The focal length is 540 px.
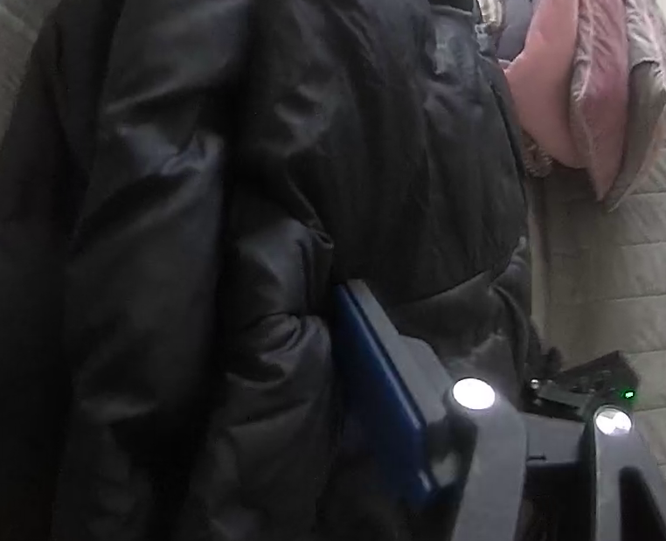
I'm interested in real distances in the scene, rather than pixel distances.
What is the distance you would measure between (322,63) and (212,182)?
0.114ft

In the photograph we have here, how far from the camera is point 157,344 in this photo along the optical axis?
88 millimetres

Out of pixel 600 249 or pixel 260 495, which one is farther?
pixel 600 249

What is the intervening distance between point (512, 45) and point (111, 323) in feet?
3.723

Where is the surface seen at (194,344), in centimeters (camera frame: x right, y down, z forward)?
(-2.4, 1.3, 9.3)

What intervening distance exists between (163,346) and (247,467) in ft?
0.091

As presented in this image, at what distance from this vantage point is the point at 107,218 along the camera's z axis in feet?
0.283

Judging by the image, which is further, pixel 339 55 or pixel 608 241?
pixel 608 241

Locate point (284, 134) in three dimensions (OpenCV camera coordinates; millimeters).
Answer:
(-9, -26, 99)

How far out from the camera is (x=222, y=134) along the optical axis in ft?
0.325

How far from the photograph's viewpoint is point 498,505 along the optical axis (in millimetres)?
67

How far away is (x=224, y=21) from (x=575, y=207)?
1.463 m

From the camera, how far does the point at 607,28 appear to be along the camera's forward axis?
1015 millimetres

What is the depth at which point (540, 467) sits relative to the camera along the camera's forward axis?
0.083 meters

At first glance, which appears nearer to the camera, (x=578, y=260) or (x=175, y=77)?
(x=175, y=77)

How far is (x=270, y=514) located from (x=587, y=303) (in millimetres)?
1364

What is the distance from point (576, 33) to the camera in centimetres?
95.9

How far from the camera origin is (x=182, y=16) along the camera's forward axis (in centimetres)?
9.0

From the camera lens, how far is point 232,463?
93 mm

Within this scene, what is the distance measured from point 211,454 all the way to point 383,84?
3.30 inches

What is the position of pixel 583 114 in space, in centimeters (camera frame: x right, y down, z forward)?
(53.3, -27.9, 99.3)
